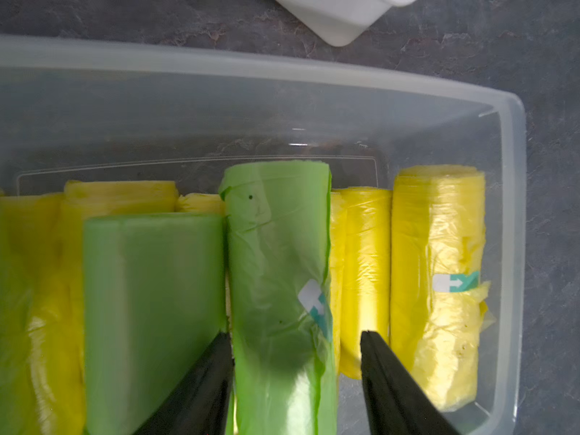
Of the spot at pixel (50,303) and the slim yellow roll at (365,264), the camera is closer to the spot at pixel (50,303).
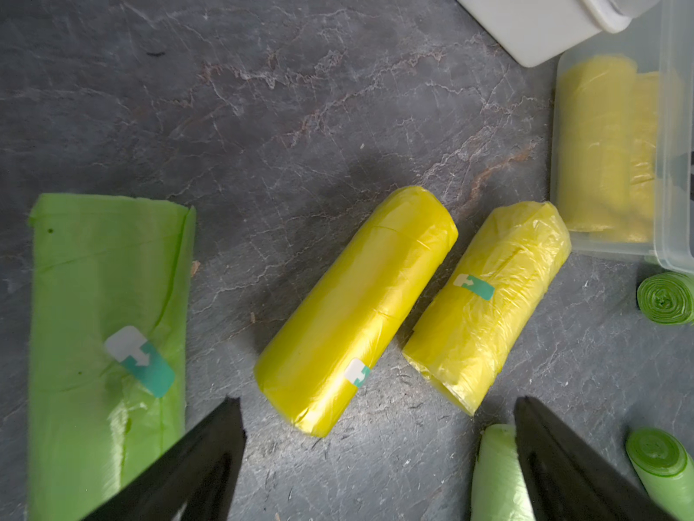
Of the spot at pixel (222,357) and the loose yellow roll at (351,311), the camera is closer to the loose yellow roll at (351,311).
